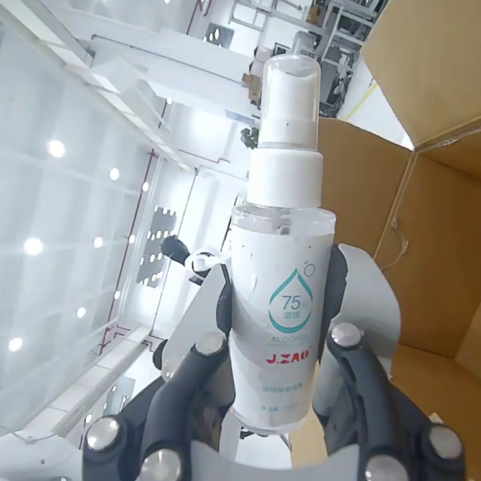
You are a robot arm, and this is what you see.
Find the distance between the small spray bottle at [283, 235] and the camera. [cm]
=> 10.4 cm
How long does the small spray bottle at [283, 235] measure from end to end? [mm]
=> 147 mm
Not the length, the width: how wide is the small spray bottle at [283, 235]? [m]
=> 0.037 m
